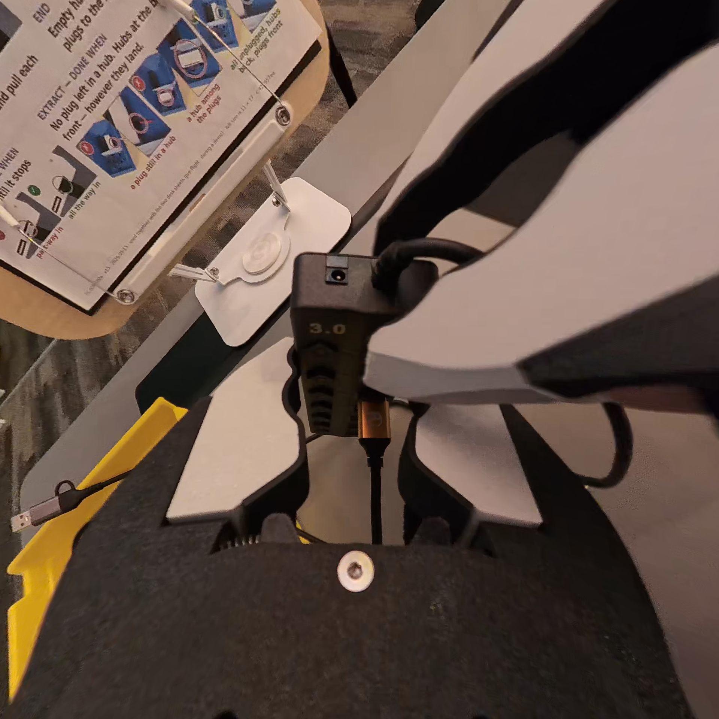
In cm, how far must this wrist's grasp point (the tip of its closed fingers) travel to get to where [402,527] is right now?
17.3

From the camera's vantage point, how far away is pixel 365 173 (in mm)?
379

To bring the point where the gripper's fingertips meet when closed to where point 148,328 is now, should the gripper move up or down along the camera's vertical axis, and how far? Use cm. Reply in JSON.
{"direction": "up", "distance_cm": 17.8}

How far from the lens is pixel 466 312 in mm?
53

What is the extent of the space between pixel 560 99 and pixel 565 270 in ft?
0.154

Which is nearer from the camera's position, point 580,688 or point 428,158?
point 580,688

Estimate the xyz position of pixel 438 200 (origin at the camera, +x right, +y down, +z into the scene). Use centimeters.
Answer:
(2.3, -4.6, 8.6)

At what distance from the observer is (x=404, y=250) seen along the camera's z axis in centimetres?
7.5

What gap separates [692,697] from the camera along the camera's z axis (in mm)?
156

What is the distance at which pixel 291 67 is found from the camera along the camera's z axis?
22.7 centimetres

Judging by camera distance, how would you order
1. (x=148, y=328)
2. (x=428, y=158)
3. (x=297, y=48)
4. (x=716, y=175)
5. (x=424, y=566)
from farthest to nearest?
(x=148, y=328)
(x=297, y=48)
(x=428, y=158)
(x=424, y=566)
(x=716, y=175)

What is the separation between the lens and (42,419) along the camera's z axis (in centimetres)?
205.5

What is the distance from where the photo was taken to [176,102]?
216 mm

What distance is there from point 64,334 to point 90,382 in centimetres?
222.1

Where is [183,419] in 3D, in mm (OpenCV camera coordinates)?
(-48, 16, 83)

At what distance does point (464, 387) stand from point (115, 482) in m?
0.328

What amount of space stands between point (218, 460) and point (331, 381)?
0.190ft

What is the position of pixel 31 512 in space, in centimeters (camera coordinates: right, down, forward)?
(-26.1, 12.2, 24.0)

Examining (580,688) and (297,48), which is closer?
(580,688)

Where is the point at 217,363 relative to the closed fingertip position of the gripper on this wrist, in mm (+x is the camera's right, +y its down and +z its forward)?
(-181, 13, 242)

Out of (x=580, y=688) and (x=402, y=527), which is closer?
(x=580, y=688)

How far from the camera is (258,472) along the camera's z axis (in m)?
0.069

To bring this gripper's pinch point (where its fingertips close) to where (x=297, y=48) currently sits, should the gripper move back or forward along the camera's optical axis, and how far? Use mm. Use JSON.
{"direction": "forward", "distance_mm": 79}

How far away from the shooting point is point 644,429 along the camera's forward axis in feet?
0.643

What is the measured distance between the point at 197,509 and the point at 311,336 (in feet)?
0.176

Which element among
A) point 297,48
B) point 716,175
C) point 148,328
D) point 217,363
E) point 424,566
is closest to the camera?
point 716,175

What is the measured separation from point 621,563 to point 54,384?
3.032 meters
